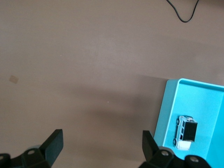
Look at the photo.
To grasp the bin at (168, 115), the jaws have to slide right.
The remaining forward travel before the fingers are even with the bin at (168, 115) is 25.4 cm.
